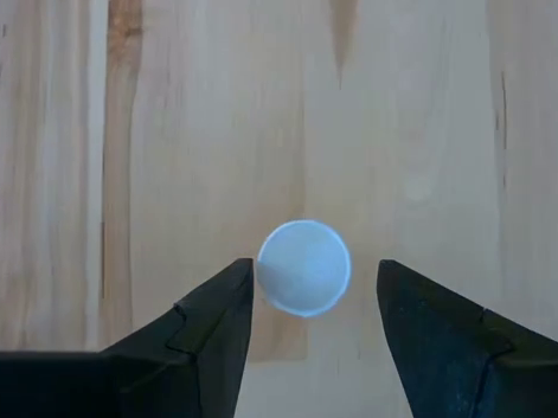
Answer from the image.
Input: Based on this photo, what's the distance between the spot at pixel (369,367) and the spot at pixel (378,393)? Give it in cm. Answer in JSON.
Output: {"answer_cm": 1.2}
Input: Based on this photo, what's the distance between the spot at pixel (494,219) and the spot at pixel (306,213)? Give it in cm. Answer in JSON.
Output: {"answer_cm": 9.0}
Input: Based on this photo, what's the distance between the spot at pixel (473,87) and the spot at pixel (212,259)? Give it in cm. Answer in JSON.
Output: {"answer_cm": 14.9}
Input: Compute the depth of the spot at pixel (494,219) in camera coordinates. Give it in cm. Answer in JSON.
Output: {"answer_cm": 17.9}
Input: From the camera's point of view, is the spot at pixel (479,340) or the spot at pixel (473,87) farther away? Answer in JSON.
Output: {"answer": "spot at pixel (473,87)"}
